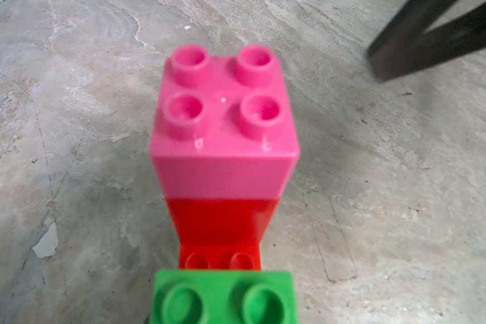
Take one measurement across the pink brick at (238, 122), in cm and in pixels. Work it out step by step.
Real span ≈ 3.2 cm
Opposite edges: (154, 122), (293, 122)
Span in pixels = 293 − 154 = 139 px
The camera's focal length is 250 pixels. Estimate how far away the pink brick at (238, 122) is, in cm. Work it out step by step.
Distance = focal length × real span ÷ span in pixels = 250 × 3.2 ÷ 139 = 5.8 cm
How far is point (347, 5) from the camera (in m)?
0.309
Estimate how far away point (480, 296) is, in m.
0.137
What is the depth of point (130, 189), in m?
0.175
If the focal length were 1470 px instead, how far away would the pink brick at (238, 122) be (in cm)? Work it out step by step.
Distance = focal length × real span ÷ span in pixels = 1470 × 3.2 ÷ 139 = 33.8 cm
